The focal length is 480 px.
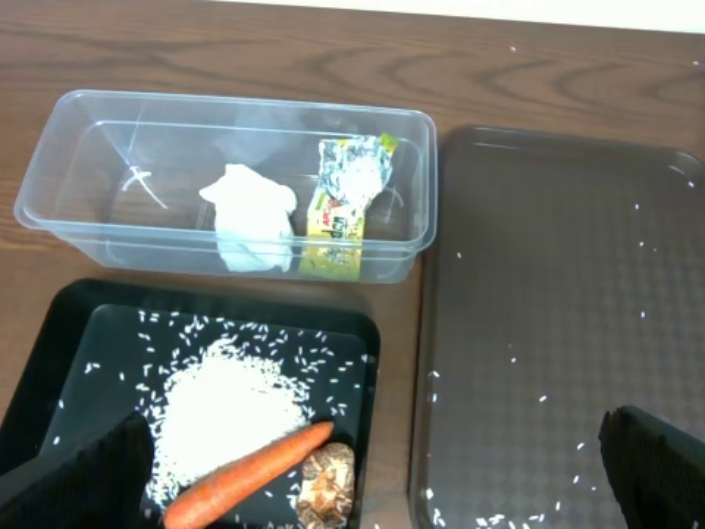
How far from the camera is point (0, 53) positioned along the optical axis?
564 millimetres

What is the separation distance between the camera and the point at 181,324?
0.427 metres

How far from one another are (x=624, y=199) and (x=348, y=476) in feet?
1.254

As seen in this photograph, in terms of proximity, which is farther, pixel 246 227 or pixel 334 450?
pixel 246 227

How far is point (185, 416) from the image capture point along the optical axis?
0.394 m

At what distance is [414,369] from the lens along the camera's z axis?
0.410m

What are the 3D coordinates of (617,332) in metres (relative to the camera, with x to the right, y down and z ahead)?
(0.241, 0.062, 0.418)

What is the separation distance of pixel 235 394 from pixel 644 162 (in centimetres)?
47.3

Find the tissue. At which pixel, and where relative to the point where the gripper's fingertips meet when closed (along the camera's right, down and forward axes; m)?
(247,213), offset (-0.102, -0.081, 0.358)

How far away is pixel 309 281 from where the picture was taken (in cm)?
44.5

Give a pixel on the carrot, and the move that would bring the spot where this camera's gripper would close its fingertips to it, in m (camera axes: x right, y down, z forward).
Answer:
(251, 470), offset (-0.079, 0.121, 0.266)

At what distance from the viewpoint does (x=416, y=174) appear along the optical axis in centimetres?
42.6

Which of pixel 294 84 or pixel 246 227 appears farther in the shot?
pixel 294 84

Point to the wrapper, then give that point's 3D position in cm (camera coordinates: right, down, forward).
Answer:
(342, 199), at (-0.8, -5.8, 42.9)

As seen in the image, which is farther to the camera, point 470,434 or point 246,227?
point 246,227

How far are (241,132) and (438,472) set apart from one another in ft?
1.106

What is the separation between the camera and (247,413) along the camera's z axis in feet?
1.295

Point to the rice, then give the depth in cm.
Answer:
(222, 412), 39.5 cm

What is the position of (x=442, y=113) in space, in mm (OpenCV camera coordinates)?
(101, -167, 525)

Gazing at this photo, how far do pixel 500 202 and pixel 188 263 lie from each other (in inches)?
11.94

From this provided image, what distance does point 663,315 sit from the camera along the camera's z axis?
16.73 inches

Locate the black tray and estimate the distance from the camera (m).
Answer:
(84, 353), 0.417 m
